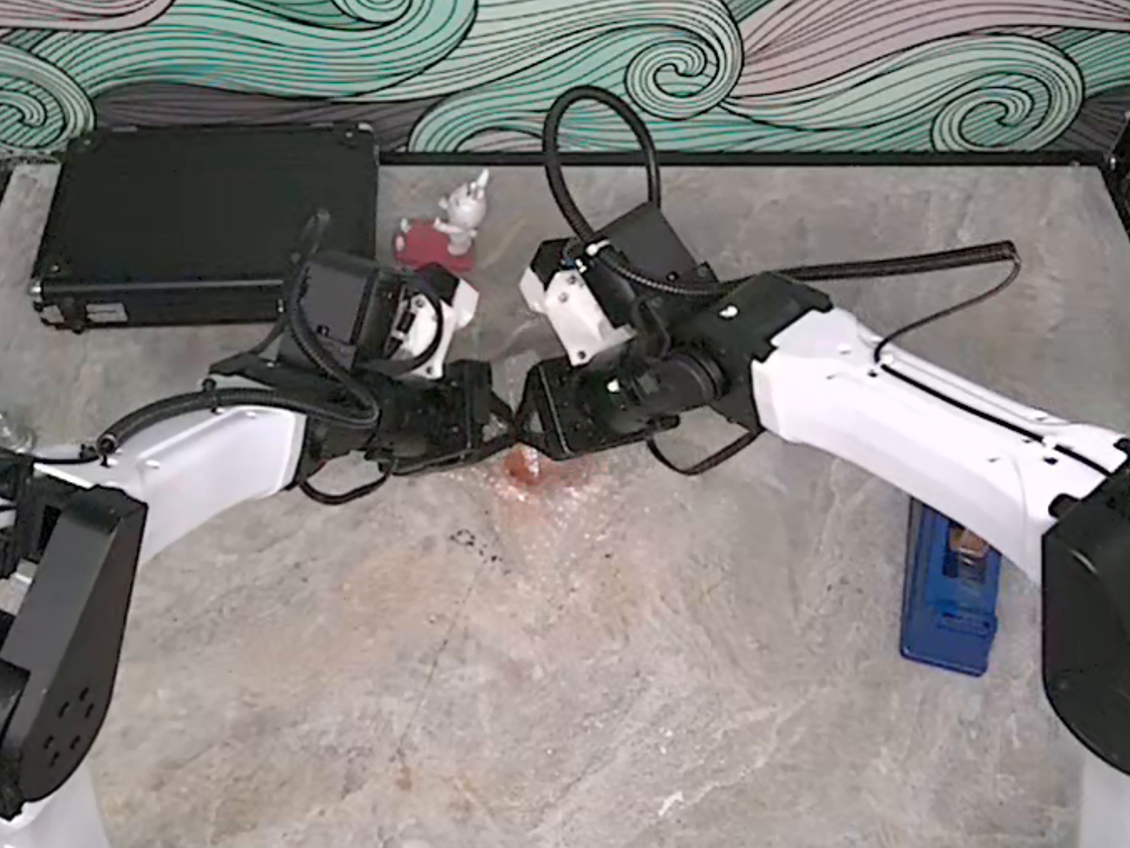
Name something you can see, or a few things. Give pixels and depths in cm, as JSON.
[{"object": "black hard case", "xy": [134, 232], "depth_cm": 116.3}]
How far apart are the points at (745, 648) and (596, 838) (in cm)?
17.8
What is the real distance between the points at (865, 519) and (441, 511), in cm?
34.2
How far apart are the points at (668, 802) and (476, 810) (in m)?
0.133
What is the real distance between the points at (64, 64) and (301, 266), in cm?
56.3
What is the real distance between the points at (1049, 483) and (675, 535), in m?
0.478
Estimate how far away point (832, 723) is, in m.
0.868
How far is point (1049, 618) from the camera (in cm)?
51.2
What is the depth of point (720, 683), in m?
0.894
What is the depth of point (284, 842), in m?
0.822
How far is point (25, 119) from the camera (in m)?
1.243
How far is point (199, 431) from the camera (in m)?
0.612
